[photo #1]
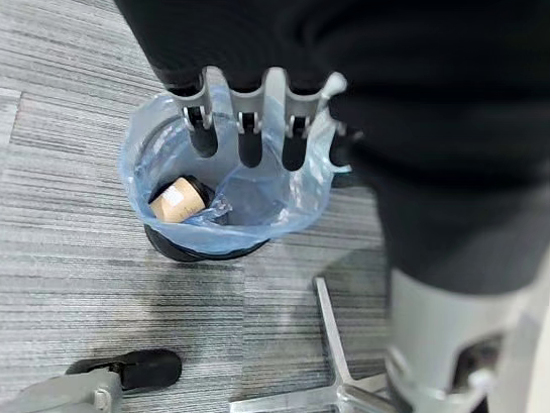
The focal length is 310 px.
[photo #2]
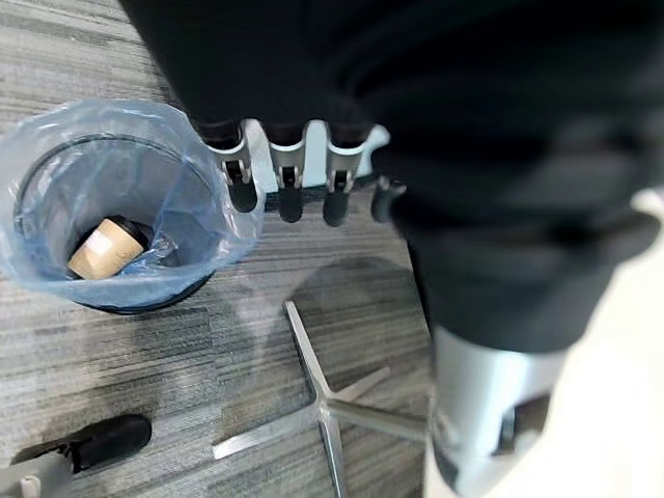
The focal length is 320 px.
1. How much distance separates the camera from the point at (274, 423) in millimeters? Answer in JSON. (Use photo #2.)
{"value_mm": 637}
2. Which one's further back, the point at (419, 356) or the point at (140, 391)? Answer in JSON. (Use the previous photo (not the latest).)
{"value": "point at (140, 391)"}
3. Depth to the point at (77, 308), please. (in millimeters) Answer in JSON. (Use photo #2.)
{"value_mm": 531}
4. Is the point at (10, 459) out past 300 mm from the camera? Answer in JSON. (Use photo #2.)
{"value": true}
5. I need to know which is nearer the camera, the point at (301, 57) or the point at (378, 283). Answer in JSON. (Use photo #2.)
{"value": "point at (301, 57)"}
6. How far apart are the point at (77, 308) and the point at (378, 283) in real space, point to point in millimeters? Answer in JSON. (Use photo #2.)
{"value_mm": 607}
